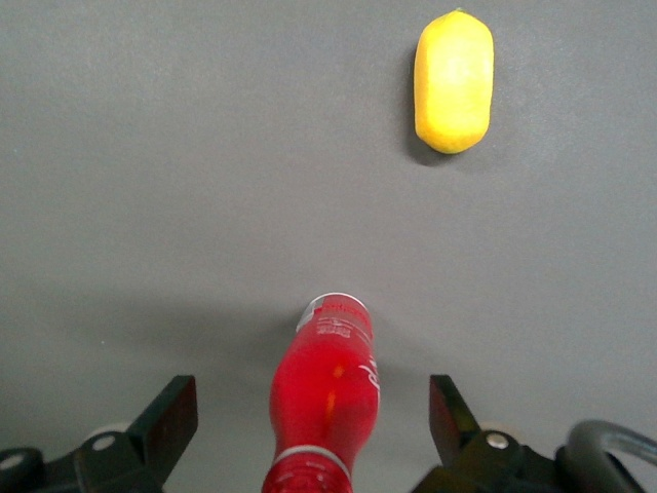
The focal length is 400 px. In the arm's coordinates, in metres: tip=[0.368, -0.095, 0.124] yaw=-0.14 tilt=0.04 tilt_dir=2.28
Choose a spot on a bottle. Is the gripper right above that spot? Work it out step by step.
Bottle: pixel (324, 397)
Where the gripper would land: (311, 373)
Error right in the picture ≈ 0.007 m
Error up in the picture ≈ -0.005 m
Picture right, in the arm's axes = (cos(yaw), sin(yaw)) = (cos(-0.14), sin(-0.14)) = (0.990, -0.140)
Picture up, in the arm's axes = (-sin(yaw), cos(yaw)) = (0.140, 0.990)
Move = error right * picture right + error up * picture up = 0.007 * (0.990, -0.140) + (-0.005) * (0.140, 0.990) = (0.006, -0.006) m
Goal = tip + move = (0.368, -0.095) + (0.006, -0.006) = (0.374, -0.101) m
Distance to move = sqrt(0.006^2 + (-0.006)^2) = 0.008 m
Lined up (within 0.02 m)? 0.008 < 0.02, so yes
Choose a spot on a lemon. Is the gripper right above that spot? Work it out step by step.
Lemon: pixel (453, 77)
Where the gripper would land: (311, 373)
Error right in the picture ≈ 0.078 m
Error up in the picture ≈ 0.142 m
Picture right, in the arm's axes = (cos(yaw), sin(yaw)) = (cos(-0.14), sin(-0.14)) = (0.990, -0.140)
Picture up, in the arm's axes = (-sin(yaw), cos(yaw)) = (0.140, 0.990)
Move = error right * picture right + error up * picture up = 0.078 * (0.990, -0.140) + 0.142 * (0.140, 0.990) = (0.097, 0.130) m
Goal = tip + move = (0.368, -0.095) + (0.097, 0.130) = (0.465, 0.035) m
Distance to move = sqrt(0.097^2 + 0.130^2) = 0.162 m
Lined up (within 0.02 m)? 0.162 >= 0.02, so no
